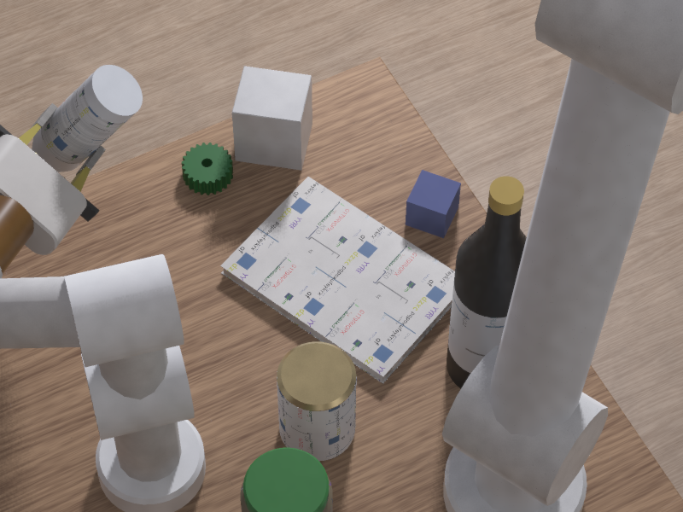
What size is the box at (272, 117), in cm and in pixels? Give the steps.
True size ≈ 10.4 cm
Edge pixels: (265, 165), (279, 71)
Apparent size = √((279 - 265)² + (165 - 71)²) = 95 px
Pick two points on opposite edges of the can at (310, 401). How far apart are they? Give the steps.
True size ≈ 7.2 cm
Edge pixels: (278, 401), (355, 401)
Apparent size = 355 - 278 = 77 px
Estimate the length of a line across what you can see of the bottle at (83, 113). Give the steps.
True size ≈ 5.4 cm
Edge pixels: (67, 97), (107, 138)
Apparent size = √((107 - 67)² + (138 - 97)²) = 57 px
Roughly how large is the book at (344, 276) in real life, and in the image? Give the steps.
True size ≈ 21.3 cm
Edge pixels: (264, 222), (427, 333)
Apparent size = √((427 - 264)² + (333 - 222)²) = 197 px
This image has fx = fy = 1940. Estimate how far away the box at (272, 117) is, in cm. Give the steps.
Distance from the camera = focal length × true size / apparent size = 1940 × 10.4 / 95 = 212.4 cm
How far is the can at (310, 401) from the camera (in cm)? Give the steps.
Distance from the camera = focal length × true size / apparent size = 1940 × 7.2 / 77 = 181.4 cm
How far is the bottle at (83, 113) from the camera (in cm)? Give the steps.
Distance from the camera = focal length × true size / apparent size = 1940 × 5.4 / 57 = 183.8 cm
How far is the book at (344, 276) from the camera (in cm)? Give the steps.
Distance from the camera = focal length × true size / apparent size = 1940 × 21.3 / 197 = 209.8 cm
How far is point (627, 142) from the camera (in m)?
1.40
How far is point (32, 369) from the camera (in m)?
1.93
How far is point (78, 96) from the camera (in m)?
1.81
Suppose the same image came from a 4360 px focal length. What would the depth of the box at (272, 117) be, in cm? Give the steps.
Distance from the camera = focal length × true size / apparent size = 4360 × 10.4 / 95 = 477.3 cm
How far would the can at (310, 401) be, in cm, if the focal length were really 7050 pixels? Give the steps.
Distance from the camera = focal length × true size / apparent size = 7050 × 7.2 / 77 = 659.2 cm
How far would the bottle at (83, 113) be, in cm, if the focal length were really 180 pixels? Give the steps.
Distance from the camera = focal length × true size / apparent size = 180 × 5.4 / 57 = 17.1 cm
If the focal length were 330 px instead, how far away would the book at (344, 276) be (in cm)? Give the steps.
Distance from the camera = focal length × true size / apparent size = 330 × 21.3 / 197 = 35.7 cm
